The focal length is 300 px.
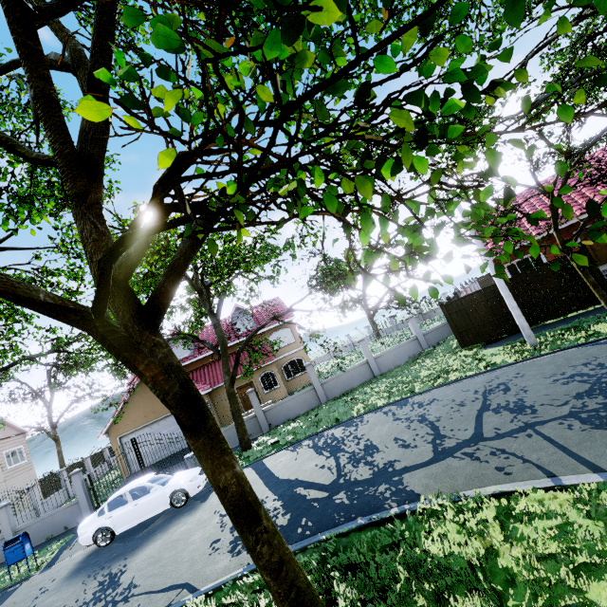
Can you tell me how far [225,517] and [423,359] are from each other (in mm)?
12911

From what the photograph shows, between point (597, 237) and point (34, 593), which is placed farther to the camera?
point (34, 593)

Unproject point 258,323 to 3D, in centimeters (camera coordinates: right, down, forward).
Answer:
(-432, 195, 2908)

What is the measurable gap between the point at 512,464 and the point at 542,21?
21.6ft

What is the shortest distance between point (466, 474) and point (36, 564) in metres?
16.3

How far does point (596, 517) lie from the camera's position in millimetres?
3961

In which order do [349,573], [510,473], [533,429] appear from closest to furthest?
[349,573]
[510,473]
[533,429]

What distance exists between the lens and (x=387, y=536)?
5234 millimetres

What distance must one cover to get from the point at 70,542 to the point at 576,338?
21341mm

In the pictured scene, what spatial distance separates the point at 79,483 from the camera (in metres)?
15.4

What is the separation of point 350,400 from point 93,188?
46.4 ft

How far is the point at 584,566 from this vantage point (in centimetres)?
343

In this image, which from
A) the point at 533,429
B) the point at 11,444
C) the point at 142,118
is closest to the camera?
the point at 142,118

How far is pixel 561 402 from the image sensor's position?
699 cm

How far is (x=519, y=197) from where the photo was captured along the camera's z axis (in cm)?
2119

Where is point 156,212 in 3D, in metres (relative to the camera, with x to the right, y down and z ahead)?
(-1.77, -1.09, 3.65)

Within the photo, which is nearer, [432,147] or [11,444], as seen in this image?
[432,147]

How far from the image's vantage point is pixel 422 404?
10828 millimetres

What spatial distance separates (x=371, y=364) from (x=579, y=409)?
12470 millimetres

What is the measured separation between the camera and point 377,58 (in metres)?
1.43

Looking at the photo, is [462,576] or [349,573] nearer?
[462,576]

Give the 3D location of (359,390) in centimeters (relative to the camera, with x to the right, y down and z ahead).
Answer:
(310, 476, 1666)

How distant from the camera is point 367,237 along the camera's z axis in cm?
238
